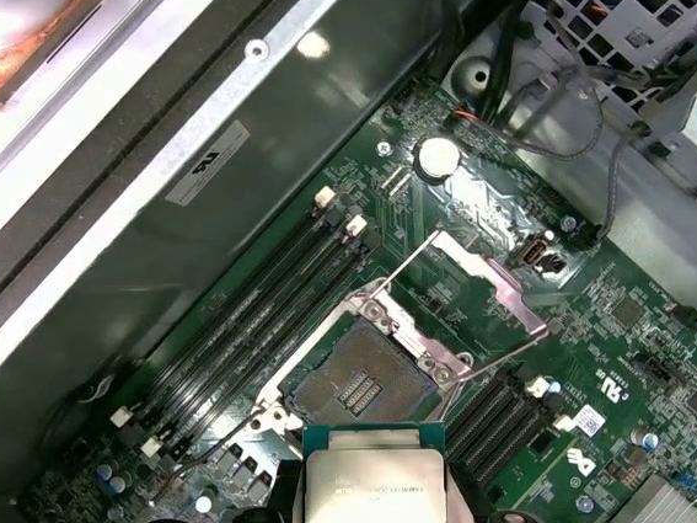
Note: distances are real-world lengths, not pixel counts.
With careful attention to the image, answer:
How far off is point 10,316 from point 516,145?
0.240m

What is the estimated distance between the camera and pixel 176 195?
138 millimetres

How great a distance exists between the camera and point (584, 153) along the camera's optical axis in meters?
0.262

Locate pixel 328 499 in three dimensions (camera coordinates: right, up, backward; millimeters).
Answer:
(-6, -72, -146)

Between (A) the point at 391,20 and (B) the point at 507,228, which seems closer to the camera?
(A) the point at 391,20

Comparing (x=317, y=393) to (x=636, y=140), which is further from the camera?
(x=636, y=140)

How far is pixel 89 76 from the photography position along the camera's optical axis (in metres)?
0.276

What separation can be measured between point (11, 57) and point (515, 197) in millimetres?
284

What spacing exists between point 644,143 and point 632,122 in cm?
1.3

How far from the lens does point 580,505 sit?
0.240 meters

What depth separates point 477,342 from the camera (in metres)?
0.246

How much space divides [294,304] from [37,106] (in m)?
0.189

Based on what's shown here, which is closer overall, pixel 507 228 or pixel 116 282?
pixel 116 282

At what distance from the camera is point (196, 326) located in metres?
0.243

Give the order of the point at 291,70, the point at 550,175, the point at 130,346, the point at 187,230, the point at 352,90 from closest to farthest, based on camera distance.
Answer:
the point at 291,70 → the point at 187,230 → the point at 352,90 → the point at 130,346 → the point at 550,175

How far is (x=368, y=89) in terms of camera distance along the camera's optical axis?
0.221m

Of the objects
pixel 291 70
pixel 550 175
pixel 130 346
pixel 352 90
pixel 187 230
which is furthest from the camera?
pixel 550 175

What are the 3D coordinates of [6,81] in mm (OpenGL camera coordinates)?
(-190, 100, -267)

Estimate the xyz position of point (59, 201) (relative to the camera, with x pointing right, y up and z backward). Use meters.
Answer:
(-0.057, 0.012, -0.095)

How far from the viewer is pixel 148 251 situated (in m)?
0.154

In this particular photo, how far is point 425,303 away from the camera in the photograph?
247 millimetres

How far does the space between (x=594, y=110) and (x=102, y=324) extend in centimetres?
26.2

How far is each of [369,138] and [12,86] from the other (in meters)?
0.205
